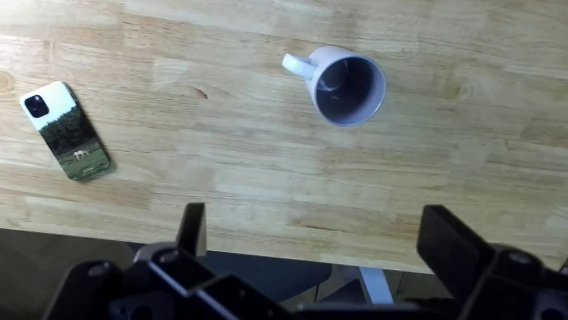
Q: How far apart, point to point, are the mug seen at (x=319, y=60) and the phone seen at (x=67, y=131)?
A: about 38.4 centimeters
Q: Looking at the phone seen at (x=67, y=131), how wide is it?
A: about 7.7 centimeters
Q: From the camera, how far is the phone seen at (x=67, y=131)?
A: about 60.4 centimeters
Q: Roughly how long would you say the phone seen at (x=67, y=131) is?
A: about 15.3 centimeters
